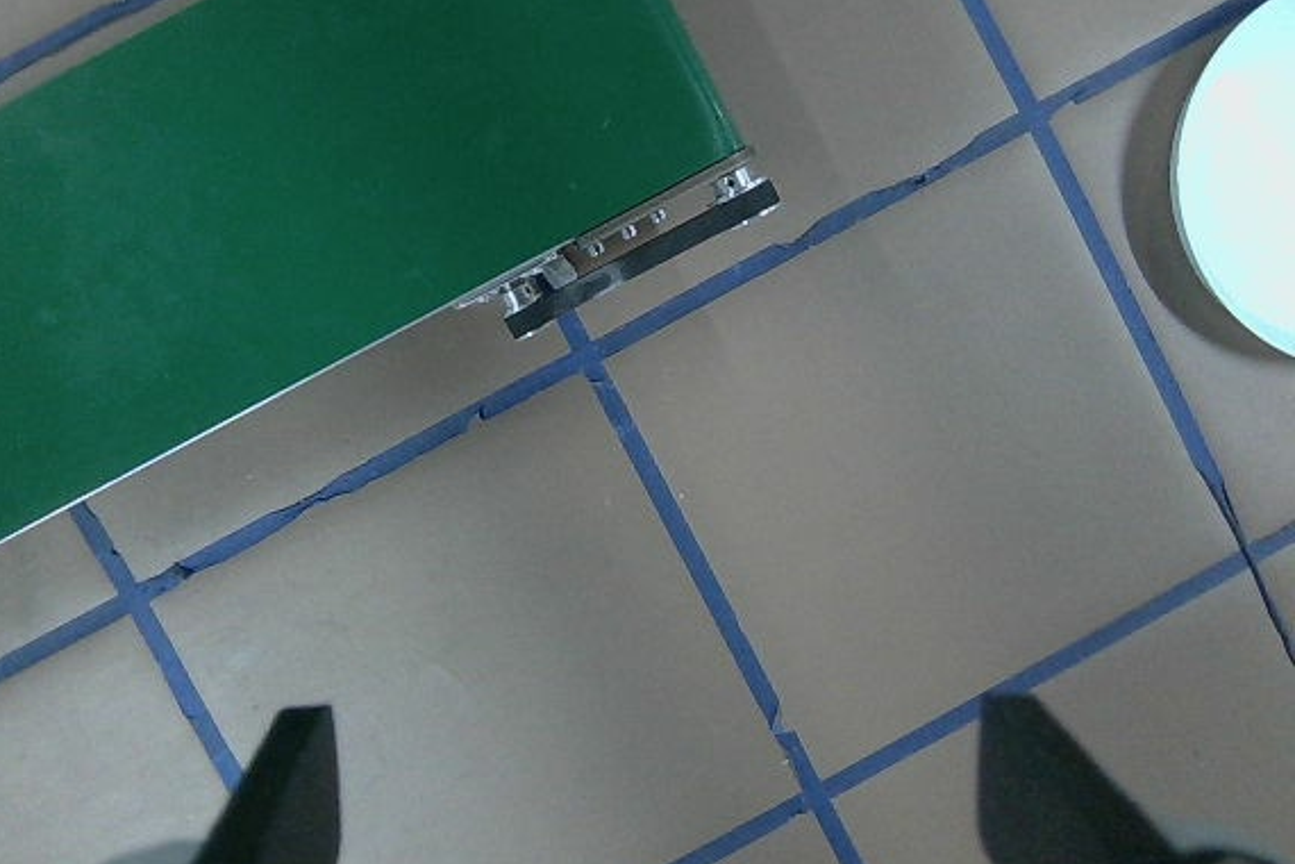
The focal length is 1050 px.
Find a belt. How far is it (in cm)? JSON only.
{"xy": [226, 228], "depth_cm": 39.0}
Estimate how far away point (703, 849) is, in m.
0.50
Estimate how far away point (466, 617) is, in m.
0.48
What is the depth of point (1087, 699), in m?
0.51
